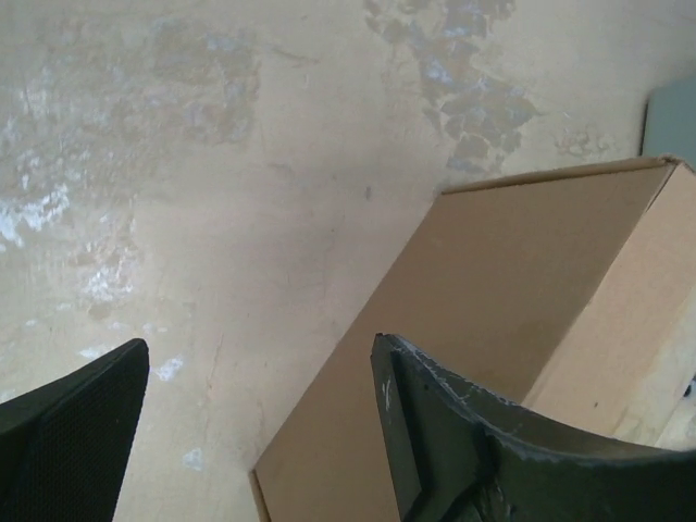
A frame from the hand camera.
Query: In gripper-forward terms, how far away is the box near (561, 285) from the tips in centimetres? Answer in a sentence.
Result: Looking down the gripper's axis, the fingertips are behind the box near (561, 285) by 4.5 cm.
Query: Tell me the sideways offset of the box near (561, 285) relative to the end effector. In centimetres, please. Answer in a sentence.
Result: The lateral offset of the box near (561, 285) from the gripper fingertips is 12.3 cm to the right.
